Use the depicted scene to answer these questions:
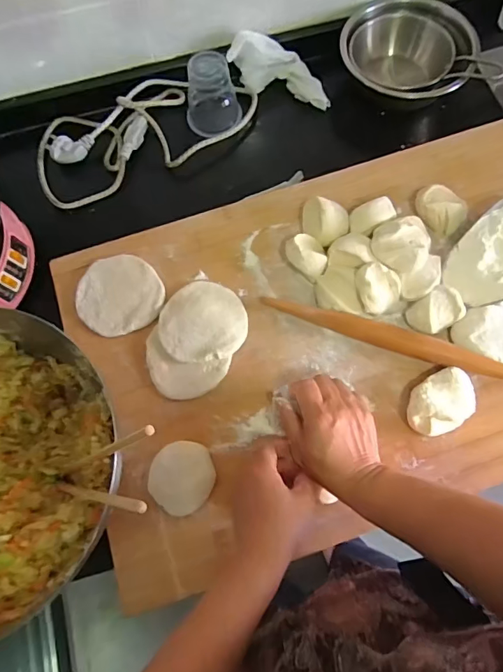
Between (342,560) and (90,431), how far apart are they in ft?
0.898

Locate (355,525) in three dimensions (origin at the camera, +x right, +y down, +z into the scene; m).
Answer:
(0.100, 0.183, 0.444)

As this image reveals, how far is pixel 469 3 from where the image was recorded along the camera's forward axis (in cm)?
63.2

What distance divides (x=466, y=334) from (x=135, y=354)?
0.358m

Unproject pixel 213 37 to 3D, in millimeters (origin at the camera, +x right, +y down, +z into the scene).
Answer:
(-49, -389, 593)

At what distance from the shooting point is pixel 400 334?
19.14 inches

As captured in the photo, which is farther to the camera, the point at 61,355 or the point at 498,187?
the point at 498,187

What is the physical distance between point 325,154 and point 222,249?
0.933 ft

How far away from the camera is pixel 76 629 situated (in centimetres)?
108.0

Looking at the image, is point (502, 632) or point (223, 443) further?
point (223, 443)

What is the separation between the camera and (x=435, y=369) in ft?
1.604

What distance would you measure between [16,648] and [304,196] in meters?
1.128

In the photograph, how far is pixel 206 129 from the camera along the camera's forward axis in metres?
0.622

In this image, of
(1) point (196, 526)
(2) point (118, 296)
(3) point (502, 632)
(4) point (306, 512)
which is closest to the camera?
(3) point (502, 632)

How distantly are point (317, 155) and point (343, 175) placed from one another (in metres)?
0.169

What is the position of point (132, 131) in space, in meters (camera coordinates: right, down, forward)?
(-0.158, -0.272, 0.604)

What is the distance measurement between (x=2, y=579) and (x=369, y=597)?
306 mm

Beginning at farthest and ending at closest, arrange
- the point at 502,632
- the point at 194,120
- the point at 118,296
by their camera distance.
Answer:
1. the point at 194,120
2. the point at 118,296
3. the point at 502,632

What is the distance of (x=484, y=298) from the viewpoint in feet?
1.620

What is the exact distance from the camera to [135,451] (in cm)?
47.5

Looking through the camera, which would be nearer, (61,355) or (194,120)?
(61,355)

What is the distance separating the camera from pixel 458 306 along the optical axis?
0.486 meters

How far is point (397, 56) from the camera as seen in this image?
0.619 m
